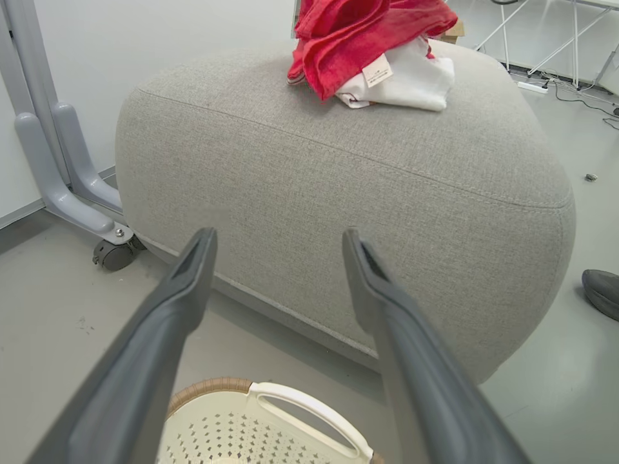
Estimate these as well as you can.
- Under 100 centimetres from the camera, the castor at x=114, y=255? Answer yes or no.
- yes
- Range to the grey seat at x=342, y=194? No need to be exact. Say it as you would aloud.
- thirty-one centimetres
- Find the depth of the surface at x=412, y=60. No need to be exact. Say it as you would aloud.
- thirty-four centimetres
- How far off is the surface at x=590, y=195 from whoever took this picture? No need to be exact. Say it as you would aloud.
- one hundred seventeen centimetres
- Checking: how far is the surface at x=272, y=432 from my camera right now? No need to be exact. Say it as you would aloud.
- thirty-one centimetres
